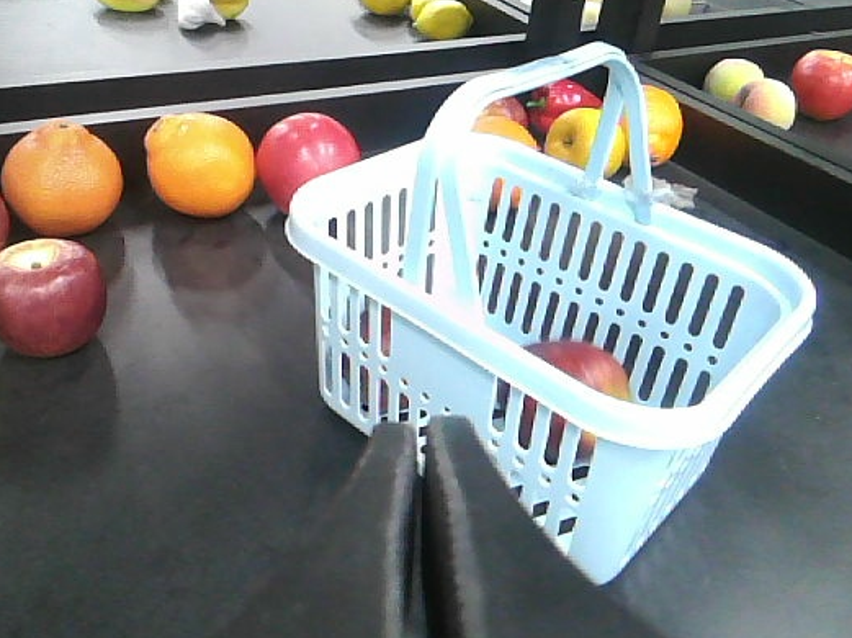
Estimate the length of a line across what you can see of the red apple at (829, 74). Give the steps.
Physical span ≈ 9.2 cm
Edge pixels: (829, 49), (829, 118)
Span in the image = 118 − 49 = 69 px
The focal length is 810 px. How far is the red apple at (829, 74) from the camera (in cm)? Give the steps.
Depth = focal length × physical span ÷ span in the image = 810 × 9.2 ÷ 69 = 108.0 cm
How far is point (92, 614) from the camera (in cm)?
41.0
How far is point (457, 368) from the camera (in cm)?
41.7
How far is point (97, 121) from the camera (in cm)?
72.9
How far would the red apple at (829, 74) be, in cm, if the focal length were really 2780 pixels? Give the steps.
Depth = focal length × physical span ÷ span in the image = 2780 × 9.2 ÷ 69 = 370.7 cm
